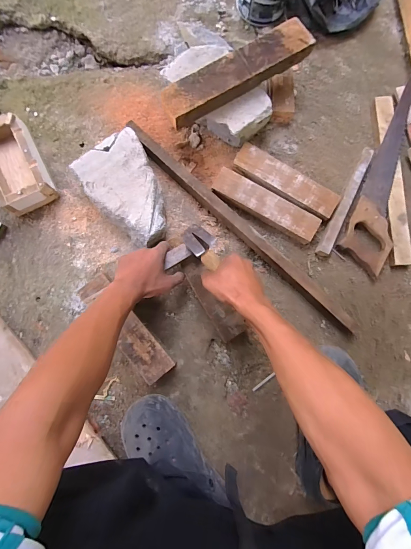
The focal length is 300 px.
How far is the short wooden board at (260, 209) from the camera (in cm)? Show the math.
Edges: (214, 178), (315, 235)
True span ≈ 23.7 cm
Apparent span = sqrt((315 - 214)^2 + (235 - 178)^2) = 116 px
Distance = focal length * true span / apparent span = 300 * 23.7 / 116 = 61.3 cm
